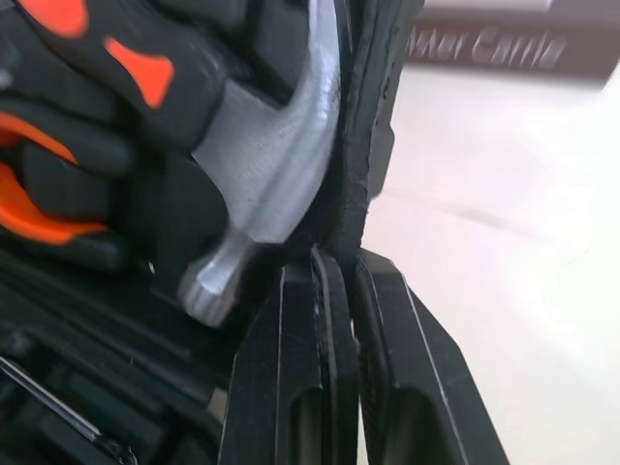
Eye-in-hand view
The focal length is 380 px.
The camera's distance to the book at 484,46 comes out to 23.4 centimetres.
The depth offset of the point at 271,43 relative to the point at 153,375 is -2.1 centimetres.
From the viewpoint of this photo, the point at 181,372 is 10.7 centimetres away.
